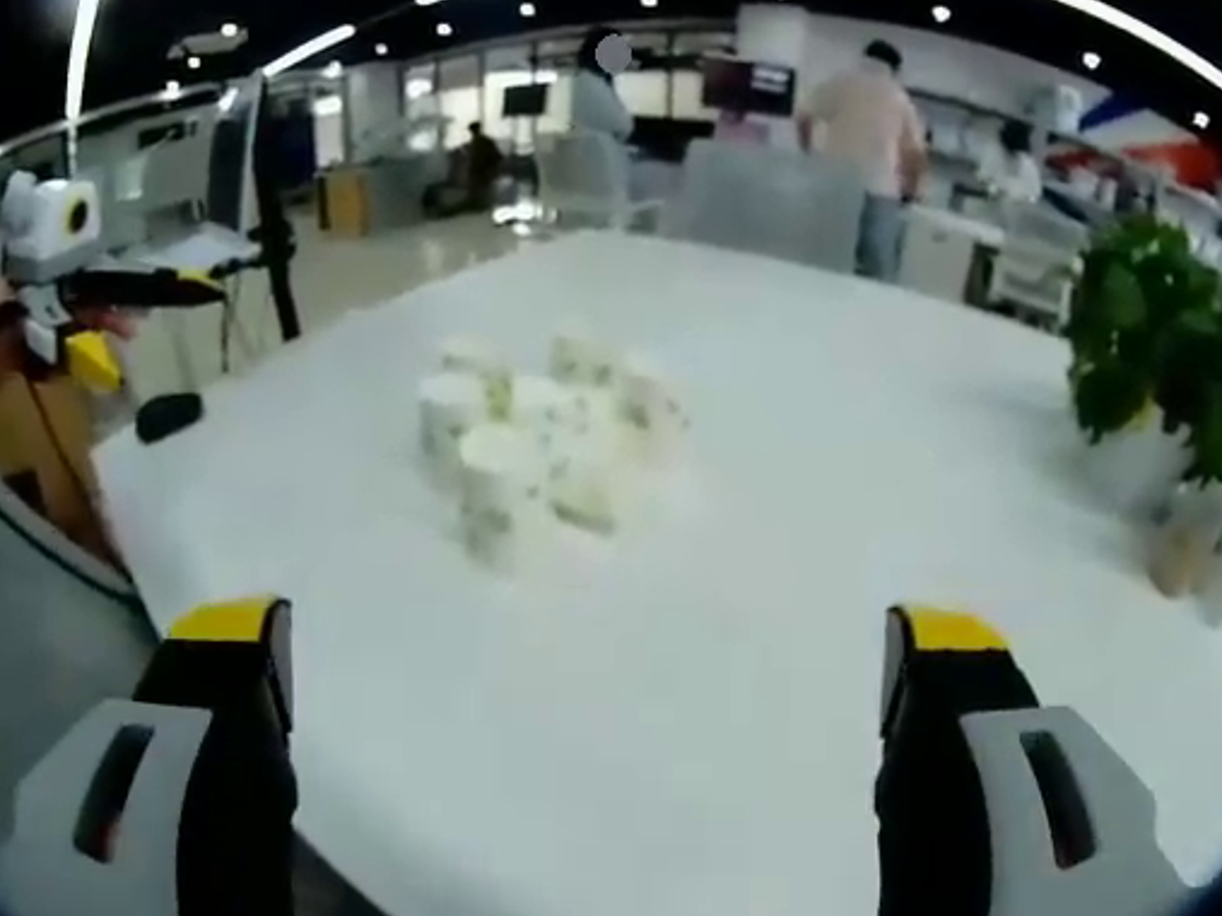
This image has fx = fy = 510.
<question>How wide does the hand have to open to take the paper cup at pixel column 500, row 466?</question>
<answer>5.0 centimetres</answer>
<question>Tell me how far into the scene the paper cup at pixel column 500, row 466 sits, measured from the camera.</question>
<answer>29.9 centimetres</answer>
